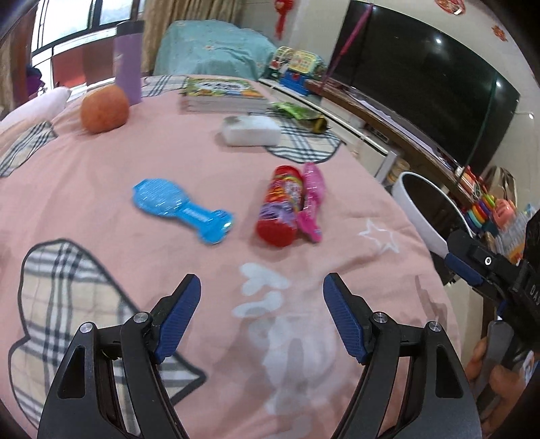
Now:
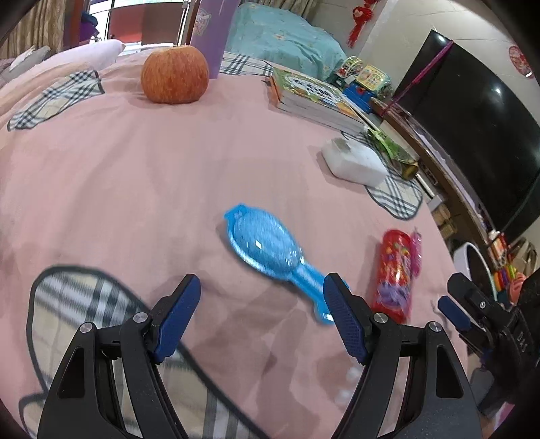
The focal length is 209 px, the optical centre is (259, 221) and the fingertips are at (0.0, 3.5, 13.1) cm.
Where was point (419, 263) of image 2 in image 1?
[313, 188]
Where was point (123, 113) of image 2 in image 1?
[71, 148]
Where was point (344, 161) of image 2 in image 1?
[231, 131]
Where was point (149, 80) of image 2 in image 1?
[86, 119]
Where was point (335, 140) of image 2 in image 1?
[227, 118]
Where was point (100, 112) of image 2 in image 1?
[55, 152]
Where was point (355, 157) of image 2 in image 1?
[243, 125]
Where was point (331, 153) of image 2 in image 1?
[223, 129]
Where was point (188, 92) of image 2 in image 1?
[114, 120]
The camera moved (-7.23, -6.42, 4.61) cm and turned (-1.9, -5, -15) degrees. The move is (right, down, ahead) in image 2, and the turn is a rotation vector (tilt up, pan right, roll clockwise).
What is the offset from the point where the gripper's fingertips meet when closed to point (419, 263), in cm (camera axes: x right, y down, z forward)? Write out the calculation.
Same point in image 1: (313, 188)
Lens distortion: too large to triangulate
Estimated depth: about 15.5 cm
Right of the camera: about 15.5 cm
Down from the camera: about 4.0 cm
From the fingertips = (right, down, depth) - fingertips = (15.5, 4.0, 15.5) - (0.0, 3.5, 13.1) = (15.5, 0.5, 2.4) cm
Between the fingers? no
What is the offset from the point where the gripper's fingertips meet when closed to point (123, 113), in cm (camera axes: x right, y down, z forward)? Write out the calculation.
Same point in image 1: (71, 148)
Lens distortion: too large to triangulate
Estimated depth: about 17.8 cm
Right of the camera: about -15.7 cm
Down from the camera: about -12.4 cm
From the fingertips = (right, down, depth) - fingertips = (-15.7, -12.4, 17.8) - (0.0, 3.5, 13.1) = (-15.7, -15.9, 4.7) cm
Between the fingers? no
